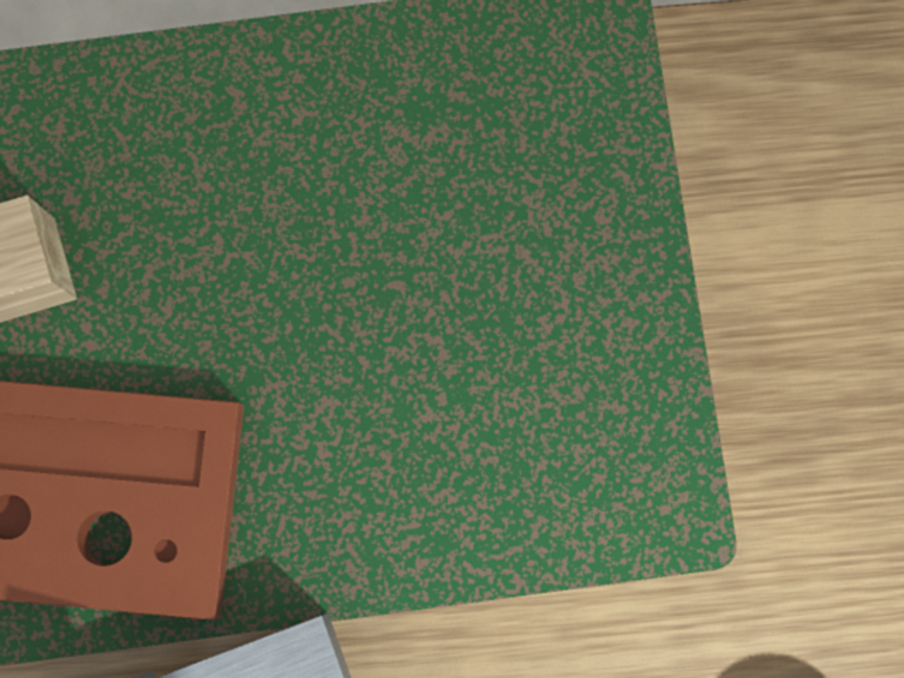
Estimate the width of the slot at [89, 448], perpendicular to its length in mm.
26

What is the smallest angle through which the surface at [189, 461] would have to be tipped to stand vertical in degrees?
90

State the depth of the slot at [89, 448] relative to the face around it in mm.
4

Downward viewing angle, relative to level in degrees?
82

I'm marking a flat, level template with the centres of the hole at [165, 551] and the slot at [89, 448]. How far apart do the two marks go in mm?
59

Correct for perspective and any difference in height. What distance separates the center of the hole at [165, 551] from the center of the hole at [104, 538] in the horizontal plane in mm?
29

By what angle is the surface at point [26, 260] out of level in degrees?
0

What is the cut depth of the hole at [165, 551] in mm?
6

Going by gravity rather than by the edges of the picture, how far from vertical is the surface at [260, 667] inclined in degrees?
90

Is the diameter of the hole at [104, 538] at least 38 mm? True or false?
false

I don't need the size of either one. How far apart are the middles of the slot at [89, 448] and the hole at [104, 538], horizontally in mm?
42

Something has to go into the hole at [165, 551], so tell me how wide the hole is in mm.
11

